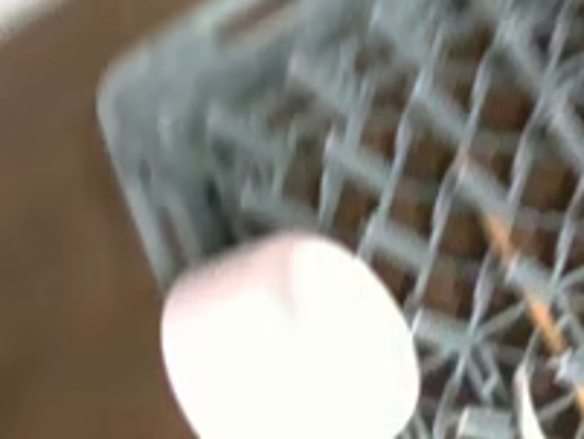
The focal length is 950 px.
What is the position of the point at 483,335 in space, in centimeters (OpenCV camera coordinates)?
(10.5, 6.3, 50.7)

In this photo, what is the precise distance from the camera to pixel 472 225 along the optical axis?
1.745ft

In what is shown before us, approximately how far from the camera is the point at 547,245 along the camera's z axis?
50.8 cm

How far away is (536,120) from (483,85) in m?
0.041

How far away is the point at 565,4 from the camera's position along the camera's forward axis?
529mm

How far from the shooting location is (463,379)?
508 millimetres

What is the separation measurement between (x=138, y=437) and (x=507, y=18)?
1.110 ft

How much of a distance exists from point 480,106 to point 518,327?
133mm

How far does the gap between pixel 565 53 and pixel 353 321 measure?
0.224 m

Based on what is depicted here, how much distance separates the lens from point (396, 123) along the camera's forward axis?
56.8 centimetres

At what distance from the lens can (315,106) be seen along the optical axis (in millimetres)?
596

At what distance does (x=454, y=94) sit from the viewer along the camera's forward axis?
557 mm

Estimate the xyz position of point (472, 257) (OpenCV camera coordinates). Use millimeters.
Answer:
(103, 22, 529)

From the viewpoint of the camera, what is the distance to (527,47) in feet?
1.746

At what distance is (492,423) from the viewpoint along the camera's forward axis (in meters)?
0.491

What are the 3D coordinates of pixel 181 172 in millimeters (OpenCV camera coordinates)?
(-61, -28, 590)

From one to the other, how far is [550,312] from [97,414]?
0.300 meters

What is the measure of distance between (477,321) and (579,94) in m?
0.140
